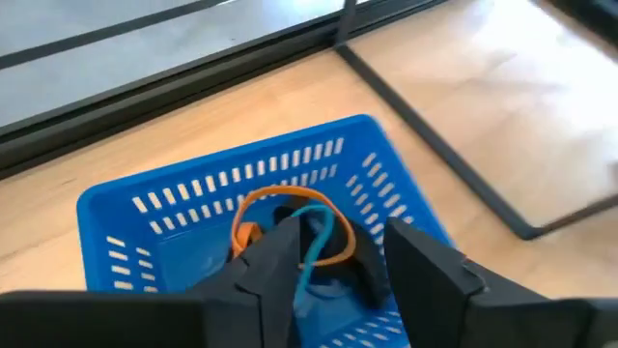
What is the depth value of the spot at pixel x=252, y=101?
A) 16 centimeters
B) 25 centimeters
B) 25 centimeters
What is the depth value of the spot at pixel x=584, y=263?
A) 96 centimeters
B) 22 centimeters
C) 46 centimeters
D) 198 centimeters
B) 22 centimeters
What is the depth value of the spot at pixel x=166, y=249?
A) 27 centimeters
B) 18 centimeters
B) 18 centimeters
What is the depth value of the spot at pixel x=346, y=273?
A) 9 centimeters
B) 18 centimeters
B) 18 centimeters
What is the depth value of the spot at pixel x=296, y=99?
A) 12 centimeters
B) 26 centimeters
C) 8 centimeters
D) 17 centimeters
B) 26 centimeters
